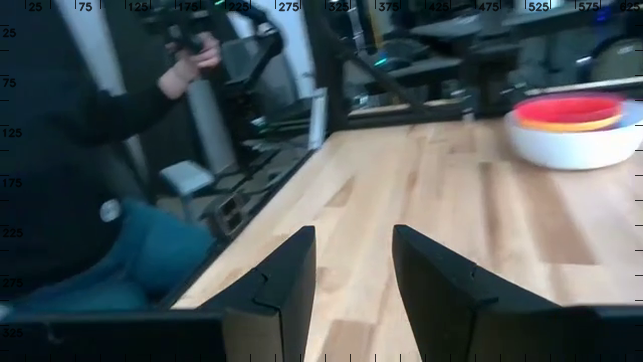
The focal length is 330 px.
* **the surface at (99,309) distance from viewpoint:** 25 inches
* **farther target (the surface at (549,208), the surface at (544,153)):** the surface at (544,153)
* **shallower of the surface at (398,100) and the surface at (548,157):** the surface at (548,157)
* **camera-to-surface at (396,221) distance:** 16 inches
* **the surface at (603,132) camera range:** 15 inches
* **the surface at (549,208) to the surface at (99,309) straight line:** 31 inches
